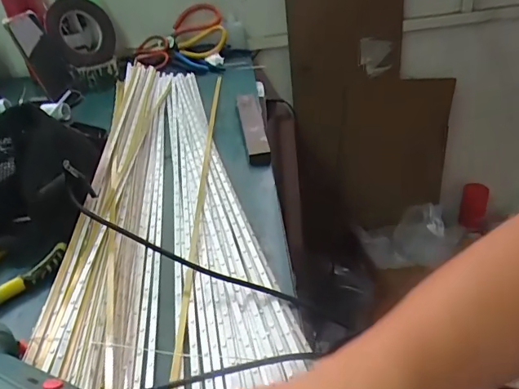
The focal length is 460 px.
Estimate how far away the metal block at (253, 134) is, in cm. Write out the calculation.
Edges: (246, 94), (261, 166)
Physical size ≈ 10.6 cm
Apparent size = sqrt((261 - 246)^2 + (166 - 94)^2) = 74 px
Depth = focal length * physical size / apparent size = 460 * 10.6 / 74 = 65.9 cm
